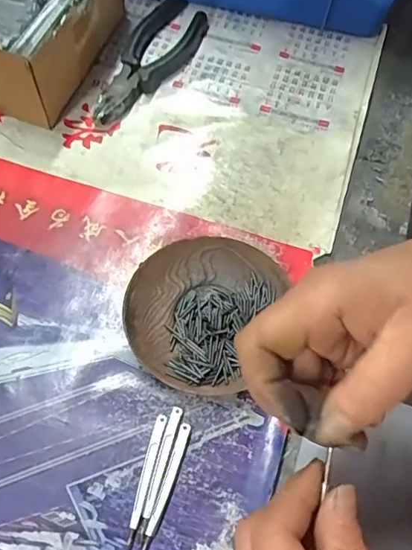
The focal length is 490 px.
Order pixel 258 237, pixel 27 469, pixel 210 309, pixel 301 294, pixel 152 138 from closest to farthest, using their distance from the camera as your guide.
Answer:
1. pixel 301 294
2. pixel 27 469
3. pixel 210 309
4. pixel 258 237
5. pixel 152 138

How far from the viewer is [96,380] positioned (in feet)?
1.097

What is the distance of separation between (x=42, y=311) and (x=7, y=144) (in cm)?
15.4

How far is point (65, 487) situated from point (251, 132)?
0.315m

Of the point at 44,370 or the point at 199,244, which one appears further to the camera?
the point at 199,244

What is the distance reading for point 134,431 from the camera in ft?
1.051

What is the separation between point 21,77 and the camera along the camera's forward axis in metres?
0.379

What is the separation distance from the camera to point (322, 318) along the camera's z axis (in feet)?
0.669

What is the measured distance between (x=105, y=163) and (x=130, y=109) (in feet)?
0.194

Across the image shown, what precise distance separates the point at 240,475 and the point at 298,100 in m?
0.326

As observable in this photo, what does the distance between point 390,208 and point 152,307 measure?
8.39 inches

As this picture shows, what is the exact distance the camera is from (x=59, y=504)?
0.978 feet

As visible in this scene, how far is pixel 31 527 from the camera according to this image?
0.291 meters

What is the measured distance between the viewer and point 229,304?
0.352 metres

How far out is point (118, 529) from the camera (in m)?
0.294

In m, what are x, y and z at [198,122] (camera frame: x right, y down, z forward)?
(-0.007, -0.132, 0.440)

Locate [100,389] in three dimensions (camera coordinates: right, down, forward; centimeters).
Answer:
(-7.1, 7.8, 33.2)

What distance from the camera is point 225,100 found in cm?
45.4

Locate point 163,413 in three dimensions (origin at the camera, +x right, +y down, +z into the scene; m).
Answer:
(-0.029, 0.092, 0.326)

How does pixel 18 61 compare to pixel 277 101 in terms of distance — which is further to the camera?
pixel 277 101

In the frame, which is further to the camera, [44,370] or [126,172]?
[126,172]

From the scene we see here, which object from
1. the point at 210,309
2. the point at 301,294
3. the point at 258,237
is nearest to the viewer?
the point at 301,294

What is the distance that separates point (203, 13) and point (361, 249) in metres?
0.275
